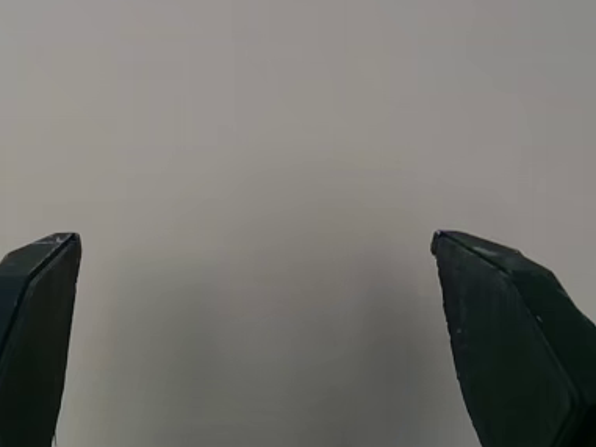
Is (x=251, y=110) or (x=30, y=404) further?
(x=251, y=110)

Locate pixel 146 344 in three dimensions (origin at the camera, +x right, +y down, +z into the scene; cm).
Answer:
(-4.5, 3.6, 17.9)

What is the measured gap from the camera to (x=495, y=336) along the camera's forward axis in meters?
0.107

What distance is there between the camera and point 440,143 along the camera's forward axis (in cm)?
23.1

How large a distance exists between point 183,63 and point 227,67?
16mm

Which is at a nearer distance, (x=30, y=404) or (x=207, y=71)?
(x=30, y=404)

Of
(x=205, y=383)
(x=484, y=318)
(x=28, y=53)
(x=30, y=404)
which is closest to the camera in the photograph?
(x=30, y=404)

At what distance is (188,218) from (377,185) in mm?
67

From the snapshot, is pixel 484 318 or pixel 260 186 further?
pixel 260 186

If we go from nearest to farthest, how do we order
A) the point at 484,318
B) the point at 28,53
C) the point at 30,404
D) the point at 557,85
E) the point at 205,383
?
the point at 30,404 < the point at 484,318 < the point at 205,383 < the point at 28,53 < the point at 557,85

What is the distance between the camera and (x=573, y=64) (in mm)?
261

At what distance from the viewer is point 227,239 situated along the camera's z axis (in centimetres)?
19.7

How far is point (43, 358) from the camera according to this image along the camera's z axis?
0.311ft

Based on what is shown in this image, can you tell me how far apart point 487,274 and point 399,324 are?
0.095m

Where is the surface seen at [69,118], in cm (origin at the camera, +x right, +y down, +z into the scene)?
(-7.6, -3.5, 19.6)

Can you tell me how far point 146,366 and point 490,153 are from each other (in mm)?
144

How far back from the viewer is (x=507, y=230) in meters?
0.225

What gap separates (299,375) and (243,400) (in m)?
0.019

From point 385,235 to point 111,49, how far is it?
114 millimetres

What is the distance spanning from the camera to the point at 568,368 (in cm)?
8.7

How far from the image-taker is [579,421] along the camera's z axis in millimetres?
84

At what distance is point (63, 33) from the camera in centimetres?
20.6

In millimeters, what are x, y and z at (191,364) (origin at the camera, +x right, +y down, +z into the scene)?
(-32, 42, 181)
